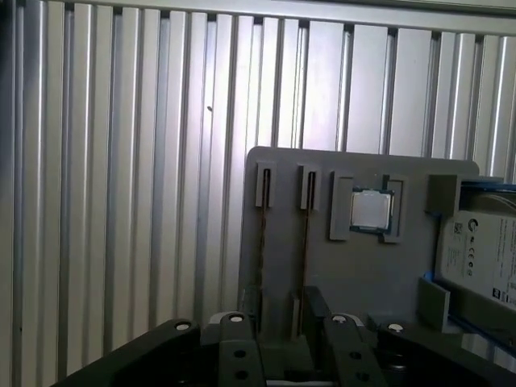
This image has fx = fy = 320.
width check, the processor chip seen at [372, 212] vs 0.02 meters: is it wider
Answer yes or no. Yes.
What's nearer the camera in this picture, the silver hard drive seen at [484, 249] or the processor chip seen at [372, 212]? The silver hard drive.
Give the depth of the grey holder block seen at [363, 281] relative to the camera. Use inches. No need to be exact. Around 11 inches.
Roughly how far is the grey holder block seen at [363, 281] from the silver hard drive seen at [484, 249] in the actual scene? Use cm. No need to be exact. Around 10 centimeters.
